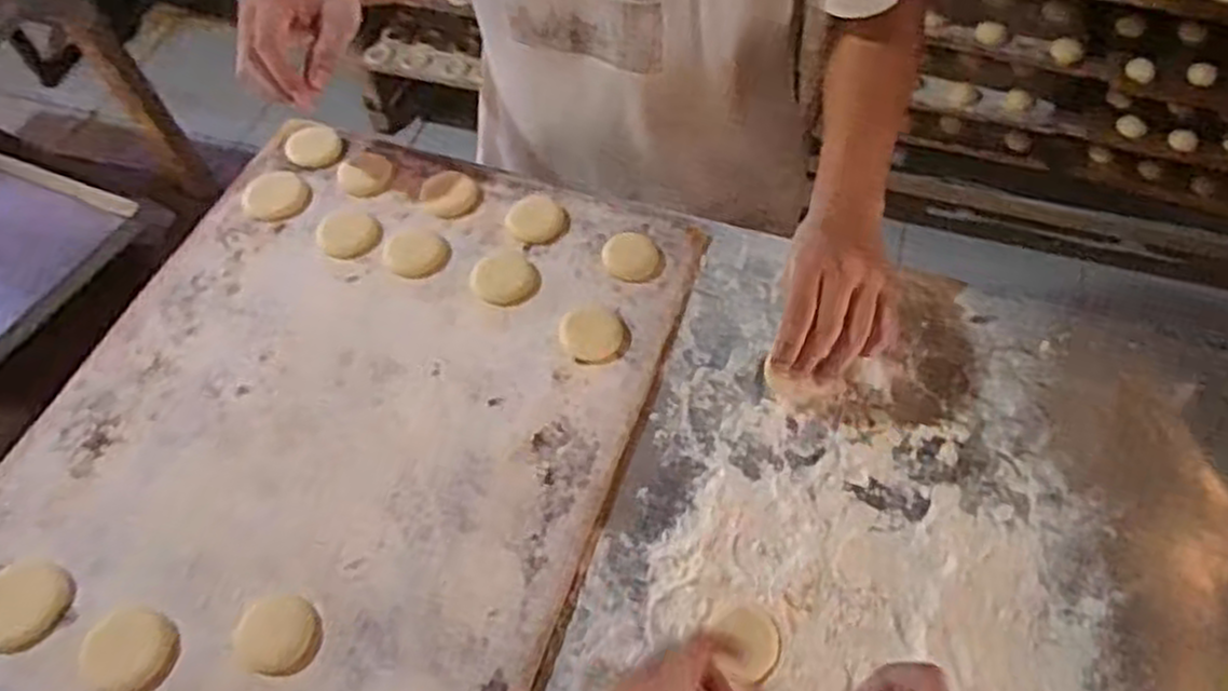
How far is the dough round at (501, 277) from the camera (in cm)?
71.9
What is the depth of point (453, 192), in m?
0.756
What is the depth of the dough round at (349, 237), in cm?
73.4
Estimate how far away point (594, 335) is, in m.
0.674
